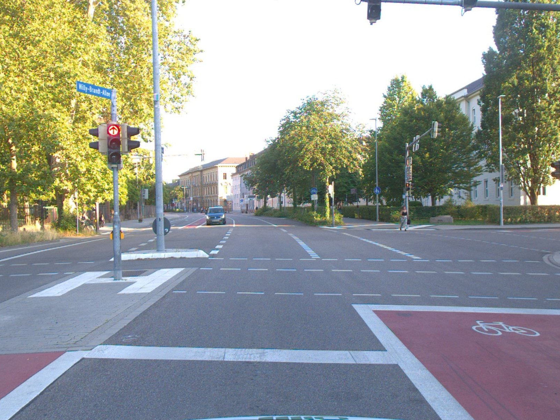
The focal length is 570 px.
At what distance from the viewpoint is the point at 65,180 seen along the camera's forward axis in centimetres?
3896

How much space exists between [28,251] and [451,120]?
1460 inches

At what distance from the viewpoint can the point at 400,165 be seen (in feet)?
158

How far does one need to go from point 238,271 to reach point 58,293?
14.5 ft

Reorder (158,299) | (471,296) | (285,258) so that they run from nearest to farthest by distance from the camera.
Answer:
(158,299) → (471,296) → (285,258)

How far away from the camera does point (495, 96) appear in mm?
43581

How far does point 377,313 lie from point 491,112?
40.2m

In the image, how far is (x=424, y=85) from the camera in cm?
5041

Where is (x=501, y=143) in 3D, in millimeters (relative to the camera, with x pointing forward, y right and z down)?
(40045, 15603, -4482)

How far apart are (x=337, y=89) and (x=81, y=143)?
21651 mm

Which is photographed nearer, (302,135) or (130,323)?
(130,323)

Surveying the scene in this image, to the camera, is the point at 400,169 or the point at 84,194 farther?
the point at 400,169

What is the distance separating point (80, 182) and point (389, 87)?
32.9m

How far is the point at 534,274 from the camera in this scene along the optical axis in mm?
13804

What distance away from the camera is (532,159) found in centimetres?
4445

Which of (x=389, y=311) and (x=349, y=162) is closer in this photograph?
(x=389, y=311)

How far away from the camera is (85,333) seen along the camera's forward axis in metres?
6.76

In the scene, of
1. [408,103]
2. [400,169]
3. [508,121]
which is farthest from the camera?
[408,103]

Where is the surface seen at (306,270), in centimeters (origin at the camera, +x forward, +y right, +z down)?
(1402, 67, 143)

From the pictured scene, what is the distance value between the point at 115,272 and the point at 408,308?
26.3 feet

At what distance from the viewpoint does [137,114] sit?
149 feet

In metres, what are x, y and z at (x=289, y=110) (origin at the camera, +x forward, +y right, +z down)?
(52.87, 0.87, -8.87)

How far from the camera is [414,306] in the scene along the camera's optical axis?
8912 mm
